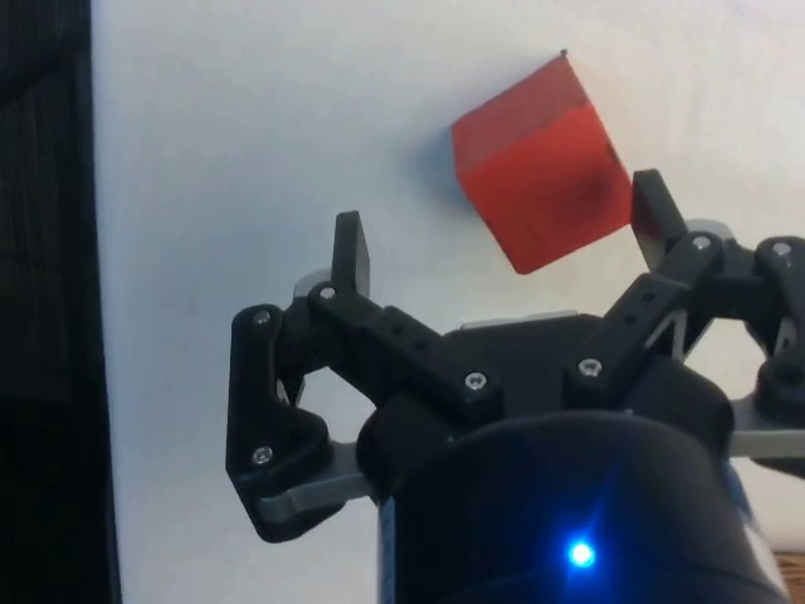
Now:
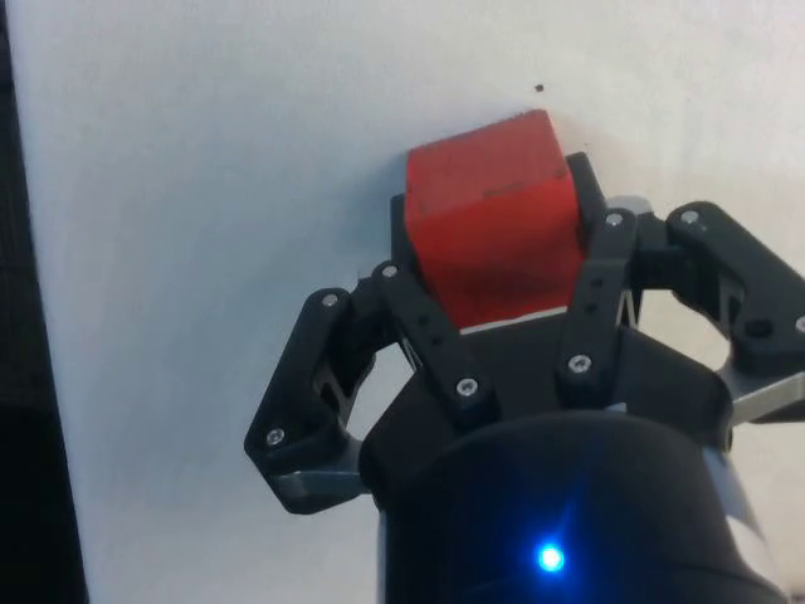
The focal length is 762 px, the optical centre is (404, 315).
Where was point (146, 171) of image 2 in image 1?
[208, 121]
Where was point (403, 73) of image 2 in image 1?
[443, 34]
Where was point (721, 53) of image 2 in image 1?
[725, 22]
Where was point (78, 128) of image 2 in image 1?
[150, 80]
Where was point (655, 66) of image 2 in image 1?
[667, 32]
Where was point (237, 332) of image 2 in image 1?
[279, 277]
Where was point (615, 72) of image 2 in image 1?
[632, 37]
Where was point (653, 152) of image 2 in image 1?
[663, 113]
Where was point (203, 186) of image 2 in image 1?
[258, 136]
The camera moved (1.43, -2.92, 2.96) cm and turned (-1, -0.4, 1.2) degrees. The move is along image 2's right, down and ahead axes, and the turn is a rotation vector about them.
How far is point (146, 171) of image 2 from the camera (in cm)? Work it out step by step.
Same point in image 1: (208, 121)
Lens distortion: small
With the camera's turn undone = (208, 121) rotated by (1, 0.4, -1.2) degrees = (209, 111)
Shift in x = 209 − 146 = 63 px
Pixels from centre = 209 − 404 = -195 px
Depth = (focal length × move right − pixels from centre × move ahead) / shift = (762 × 1.43 − (-195) × 2.96) / 63 = (1089.66 − (-577.2)) / 63 = 1666.86 / 63 = 26.5 cm
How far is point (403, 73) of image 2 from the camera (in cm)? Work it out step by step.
Same point in image 1: (443, 34)
Lens distortion: small
With the camera's turn undone = (443, 34) rotated by (1, 0.4, -1.2) degrees = (443, 18)
Shift in y = 18 − 73 = -55 px
Pixels from centre = 18 − 315 = -297 px
Depth = (focal length × move down − pixels from centre × move ahead) / shift = (762 × (-2.92) − (-297) × 2.96) / (-55) = (-2225.04 − (-879.12)) / (-55) = -1345.92 / (-55) = 24.5 cm
